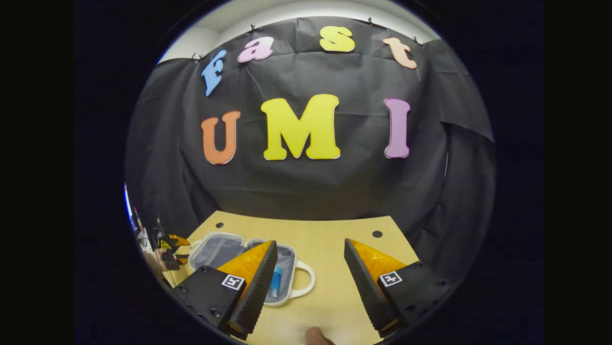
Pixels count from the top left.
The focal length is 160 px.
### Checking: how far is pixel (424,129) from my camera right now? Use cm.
Its depth is about 63.4 centimeters.

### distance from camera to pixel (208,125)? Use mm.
Depth: 784 millimeters.

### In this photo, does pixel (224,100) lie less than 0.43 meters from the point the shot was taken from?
Nope.

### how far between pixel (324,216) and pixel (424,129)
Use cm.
Straight line: 74.2 centimeters.

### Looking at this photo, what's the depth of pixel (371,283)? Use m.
0.069 meters, roughly.

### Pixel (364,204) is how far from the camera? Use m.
Estimated at 0.766 meters.

